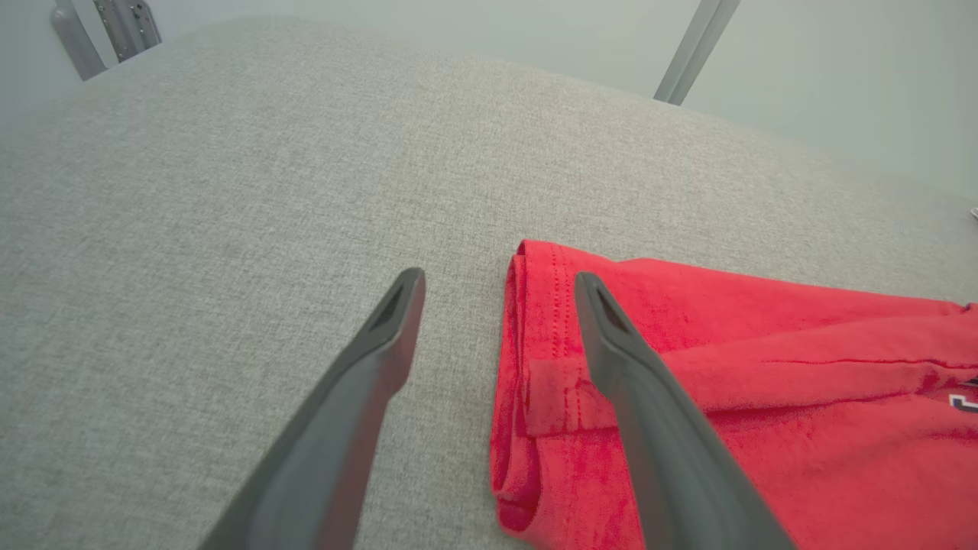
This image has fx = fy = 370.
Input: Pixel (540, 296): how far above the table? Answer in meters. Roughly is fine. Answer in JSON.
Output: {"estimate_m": 0.02}
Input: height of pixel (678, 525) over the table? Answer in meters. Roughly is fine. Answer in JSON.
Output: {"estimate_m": 0.08}
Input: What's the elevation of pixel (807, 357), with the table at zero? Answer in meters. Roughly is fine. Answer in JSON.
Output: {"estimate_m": 0.02}
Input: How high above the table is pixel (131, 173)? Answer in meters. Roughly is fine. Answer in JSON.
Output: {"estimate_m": 0.00}
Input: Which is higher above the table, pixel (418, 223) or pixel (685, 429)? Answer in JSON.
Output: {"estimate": "pixel (685, 429)"}
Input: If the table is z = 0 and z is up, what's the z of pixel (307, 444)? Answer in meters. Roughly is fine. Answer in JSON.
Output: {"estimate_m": 0.07}
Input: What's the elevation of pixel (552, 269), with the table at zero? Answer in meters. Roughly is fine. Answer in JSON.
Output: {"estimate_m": 0.02}
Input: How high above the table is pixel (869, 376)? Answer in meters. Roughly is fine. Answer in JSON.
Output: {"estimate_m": 0.02}
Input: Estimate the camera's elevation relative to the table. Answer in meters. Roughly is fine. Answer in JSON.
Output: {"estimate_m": 0.14}
